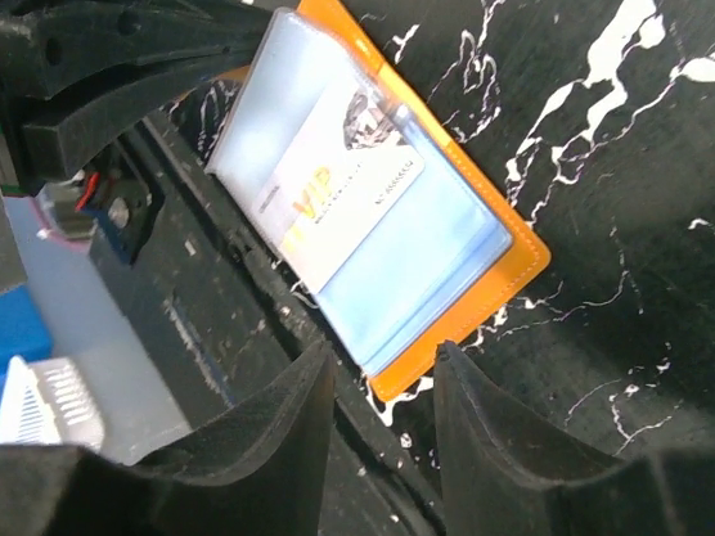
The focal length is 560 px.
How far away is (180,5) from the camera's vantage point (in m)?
0.223

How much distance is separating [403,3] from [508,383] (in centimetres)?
15.3

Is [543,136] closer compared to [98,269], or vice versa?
[543,136]

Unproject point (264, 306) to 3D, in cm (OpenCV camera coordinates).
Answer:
(-5.1, 2.1, 31.3)

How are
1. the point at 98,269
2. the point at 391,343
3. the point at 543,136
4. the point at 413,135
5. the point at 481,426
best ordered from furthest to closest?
the point at 98,269
the point at 391,343
the point at 413,135
the point at 543,136
the point at 481,426

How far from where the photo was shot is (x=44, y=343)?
519mm

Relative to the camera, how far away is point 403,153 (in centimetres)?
21.1

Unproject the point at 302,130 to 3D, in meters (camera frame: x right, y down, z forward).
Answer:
(-0.022, -0.057, 0.235)

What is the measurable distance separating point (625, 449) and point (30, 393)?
0.482 m

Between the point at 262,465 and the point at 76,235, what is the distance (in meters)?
0.443

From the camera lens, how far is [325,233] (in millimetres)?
239

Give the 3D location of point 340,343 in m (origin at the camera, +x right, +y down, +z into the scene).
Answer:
(-0.008, 0.037, 0.270)

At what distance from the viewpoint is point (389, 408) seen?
0.256 metres

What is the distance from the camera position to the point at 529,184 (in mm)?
193

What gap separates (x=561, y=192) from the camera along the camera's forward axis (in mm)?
186

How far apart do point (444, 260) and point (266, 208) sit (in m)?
0.090

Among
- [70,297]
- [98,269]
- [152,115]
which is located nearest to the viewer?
[152,115]

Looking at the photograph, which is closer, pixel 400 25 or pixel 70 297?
pixel 400 25

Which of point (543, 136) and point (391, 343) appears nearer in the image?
point (543, 136)

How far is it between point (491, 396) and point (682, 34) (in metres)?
0.127

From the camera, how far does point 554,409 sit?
19.9 cm

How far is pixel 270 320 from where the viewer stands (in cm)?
31.1

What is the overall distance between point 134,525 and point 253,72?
0.748 ft
